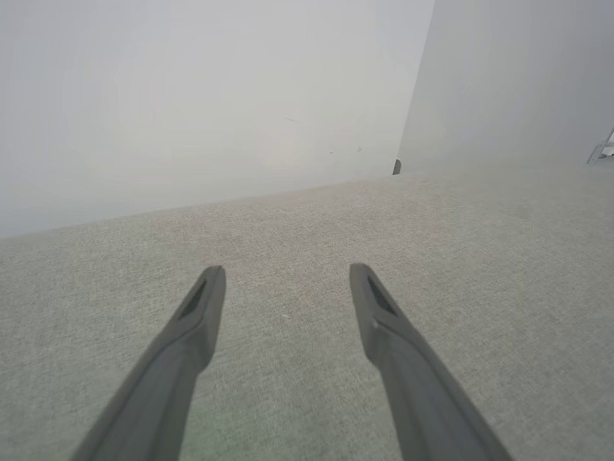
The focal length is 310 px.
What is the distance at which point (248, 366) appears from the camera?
167 mm

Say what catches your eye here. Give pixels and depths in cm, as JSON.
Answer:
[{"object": "pale wall", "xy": [140, 115], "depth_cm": 43.1}]

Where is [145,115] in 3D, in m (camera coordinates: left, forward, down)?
(0.234, 0.434, -0.166)

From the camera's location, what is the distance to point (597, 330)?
20.6 centimetres

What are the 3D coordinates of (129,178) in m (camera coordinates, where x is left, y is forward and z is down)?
(0.275, 0.467, -0.080)

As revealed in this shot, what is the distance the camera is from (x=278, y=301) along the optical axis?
0.668 feet

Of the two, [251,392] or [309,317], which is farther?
[309,317]

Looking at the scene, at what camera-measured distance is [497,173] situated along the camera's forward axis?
1.358 feet

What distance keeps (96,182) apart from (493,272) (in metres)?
0.505

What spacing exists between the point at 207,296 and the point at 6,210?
45.6cm

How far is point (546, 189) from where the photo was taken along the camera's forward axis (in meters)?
0.385

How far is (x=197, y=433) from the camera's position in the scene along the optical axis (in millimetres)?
140

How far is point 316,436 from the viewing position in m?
0.143

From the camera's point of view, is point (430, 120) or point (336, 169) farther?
point (430, 120)

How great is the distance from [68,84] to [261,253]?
35.1 cm

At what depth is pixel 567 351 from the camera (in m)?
0.191

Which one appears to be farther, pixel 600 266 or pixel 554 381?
pixel 600 266

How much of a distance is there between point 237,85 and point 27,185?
31.9 cm
